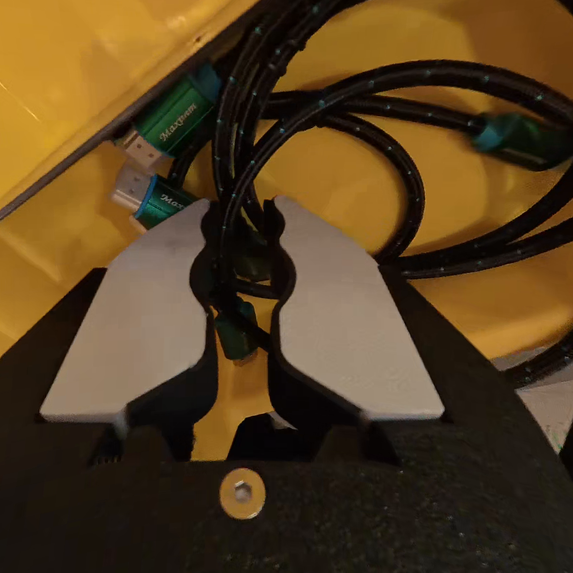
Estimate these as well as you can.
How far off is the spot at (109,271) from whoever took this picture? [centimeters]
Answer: The camera sees the spot at (109,271) at a depth of 8.9 centimeters.
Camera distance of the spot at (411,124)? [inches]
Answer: The z-distance from the camera to the spot at (411,124) is 5.5 inches.
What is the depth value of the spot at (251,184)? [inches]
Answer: From the viewpoint of this photo, the spot at (251,184) is 4.6 inches away.
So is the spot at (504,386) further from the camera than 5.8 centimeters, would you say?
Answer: yep
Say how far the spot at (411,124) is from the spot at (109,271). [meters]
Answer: Straight-line distance, the spot at (411,124) to the spot at (109,271): 0.117 meters.
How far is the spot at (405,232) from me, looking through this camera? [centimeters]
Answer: From where the picture was taken, the spot at (405,232) is about 16.9 centimeters away.
